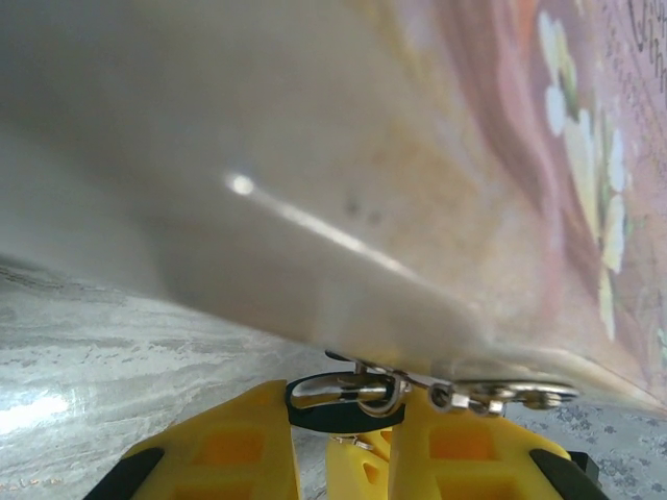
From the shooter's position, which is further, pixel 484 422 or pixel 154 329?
pixel 154 329

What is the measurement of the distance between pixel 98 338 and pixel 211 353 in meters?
0.046

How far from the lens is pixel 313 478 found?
23.5 centimetres

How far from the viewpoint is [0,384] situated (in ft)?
0.349

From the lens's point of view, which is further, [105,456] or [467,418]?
[105,456]

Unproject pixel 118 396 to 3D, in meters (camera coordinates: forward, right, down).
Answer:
(0.133, -0.072, 0.048)

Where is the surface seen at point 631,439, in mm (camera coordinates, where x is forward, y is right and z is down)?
(576, 417, 269)

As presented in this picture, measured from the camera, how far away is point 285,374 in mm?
201

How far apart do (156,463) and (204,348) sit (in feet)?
0.339

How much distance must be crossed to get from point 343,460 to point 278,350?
6.9 centimetres

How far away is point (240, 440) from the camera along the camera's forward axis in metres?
0.070

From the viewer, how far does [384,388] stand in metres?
0.080

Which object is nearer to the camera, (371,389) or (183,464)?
(183,464)

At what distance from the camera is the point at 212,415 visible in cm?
7.3

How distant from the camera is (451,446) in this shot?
70 mm

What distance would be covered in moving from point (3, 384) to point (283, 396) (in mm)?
82

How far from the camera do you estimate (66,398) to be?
12.0 cm

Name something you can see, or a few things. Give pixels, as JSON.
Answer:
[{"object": "small blue padlock", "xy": [344, 417]}]
